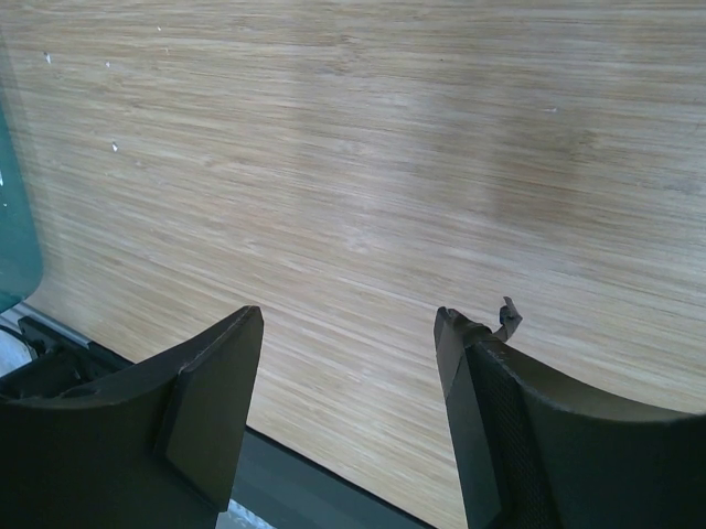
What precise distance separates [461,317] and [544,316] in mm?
78

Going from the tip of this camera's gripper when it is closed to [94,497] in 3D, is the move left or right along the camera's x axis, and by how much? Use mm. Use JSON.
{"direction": "left", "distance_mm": 34}

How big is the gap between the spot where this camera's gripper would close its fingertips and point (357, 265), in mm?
82

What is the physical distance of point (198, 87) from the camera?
237mm

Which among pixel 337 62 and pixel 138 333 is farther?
pixel 138 333

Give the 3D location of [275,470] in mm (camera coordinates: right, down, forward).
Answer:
(-65, 169, 353)

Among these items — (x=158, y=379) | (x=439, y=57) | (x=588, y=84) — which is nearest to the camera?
(x=158, y=379)

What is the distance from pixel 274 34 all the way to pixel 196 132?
0.262ft

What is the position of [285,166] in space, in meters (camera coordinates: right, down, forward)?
(-0.037, -0.051, 0.229)

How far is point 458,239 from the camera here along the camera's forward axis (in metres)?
0.195

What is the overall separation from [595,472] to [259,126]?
214 mm

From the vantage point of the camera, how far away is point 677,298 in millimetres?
160

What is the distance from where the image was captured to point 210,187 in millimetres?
264

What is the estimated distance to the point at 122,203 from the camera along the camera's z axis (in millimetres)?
318

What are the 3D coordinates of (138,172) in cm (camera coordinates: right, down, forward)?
(-14.8, -6.3, 29.4)

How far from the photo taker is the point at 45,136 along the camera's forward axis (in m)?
0.335

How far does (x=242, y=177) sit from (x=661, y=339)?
0.217m

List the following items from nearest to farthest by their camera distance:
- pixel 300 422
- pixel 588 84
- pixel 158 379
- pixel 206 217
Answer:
pixel 158 379 < pixel 588 84 < pixel 206 217 < pixel 300 422

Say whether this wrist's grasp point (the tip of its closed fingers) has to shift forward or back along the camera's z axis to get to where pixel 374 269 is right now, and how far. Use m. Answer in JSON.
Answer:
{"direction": "forward", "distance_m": 0.076}

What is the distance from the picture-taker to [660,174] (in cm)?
14.8

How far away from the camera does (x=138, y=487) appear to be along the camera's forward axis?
0.224 feet

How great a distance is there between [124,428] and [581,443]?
0.063 m

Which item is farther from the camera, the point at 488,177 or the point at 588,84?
the point at 488,177

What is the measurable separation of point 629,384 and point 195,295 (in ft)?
0.891

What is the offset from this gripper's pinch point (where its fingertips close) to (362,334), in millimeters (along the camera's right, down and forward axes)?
(7, 22, 99)

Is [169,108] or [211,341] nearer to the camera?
[211,341]

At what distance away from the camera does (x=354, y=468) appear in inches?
11.93
